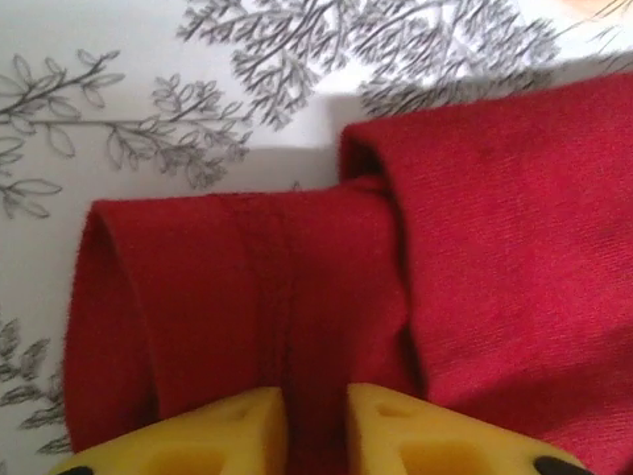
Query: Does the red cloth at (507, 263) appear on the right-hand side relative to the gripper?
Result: Yes
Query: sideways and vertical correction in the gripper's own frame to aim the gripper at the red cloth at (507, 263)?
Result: 3.5 centimeters to the right, 2.4 centimeters up
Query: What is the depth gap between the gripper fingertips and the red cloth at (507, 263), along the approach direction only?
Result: About 1.1 centimeters
